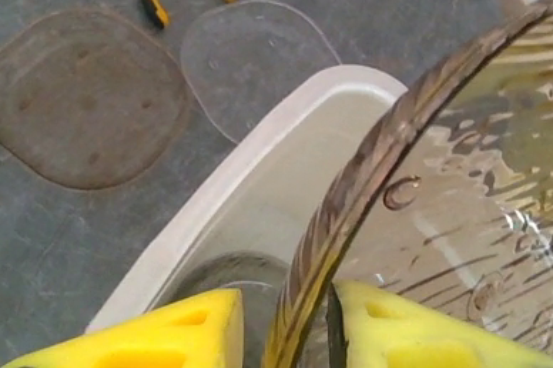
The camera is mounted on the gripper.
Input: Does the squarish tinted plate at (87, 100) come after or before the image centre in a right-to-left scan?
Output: after
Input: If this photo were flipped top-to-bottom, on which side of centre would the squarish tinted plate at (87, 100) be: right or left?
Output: left
